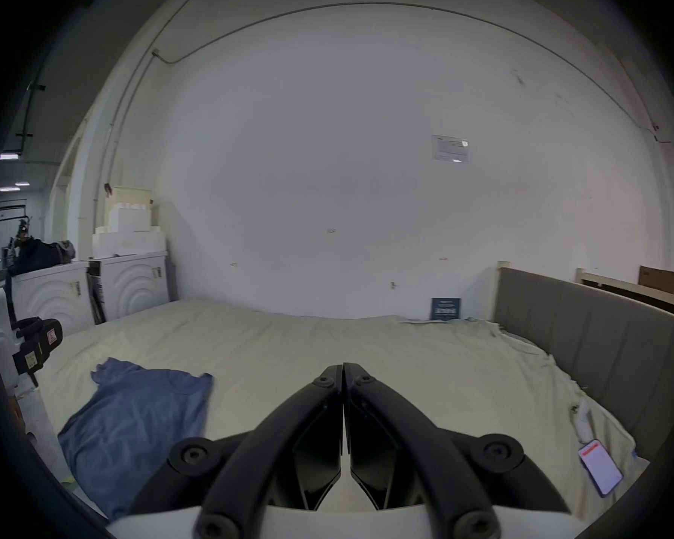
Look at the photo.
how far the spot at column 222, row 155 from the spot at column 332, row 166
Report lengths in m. 0.80
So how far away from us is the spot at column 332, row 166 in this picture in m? 1.10
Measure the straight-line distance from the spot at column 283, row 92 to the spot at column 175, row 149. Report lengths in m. 1.03
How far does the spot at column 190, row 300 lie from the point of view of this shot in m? 1.25
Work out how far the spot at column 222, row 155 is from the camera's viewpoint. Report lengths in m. 1.21
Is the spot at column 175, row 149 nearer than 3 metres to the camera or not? Yes
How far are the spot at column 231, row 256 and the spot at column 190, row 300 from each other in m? 0.45
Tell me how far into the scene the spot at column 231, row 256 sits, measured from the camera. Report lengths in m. 1.27
